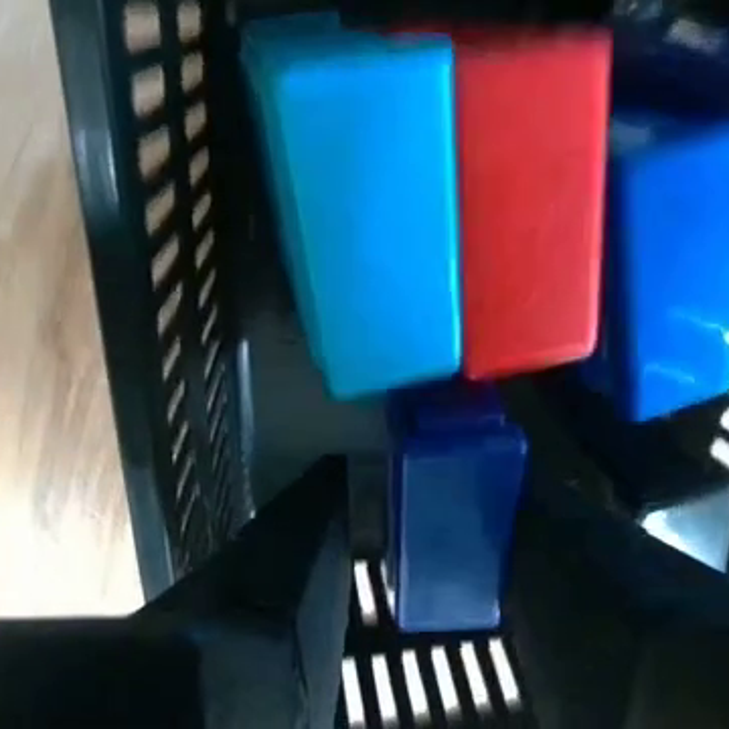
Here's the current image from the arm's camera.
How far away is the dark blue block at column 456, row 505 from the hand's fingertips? 0.9 inches.
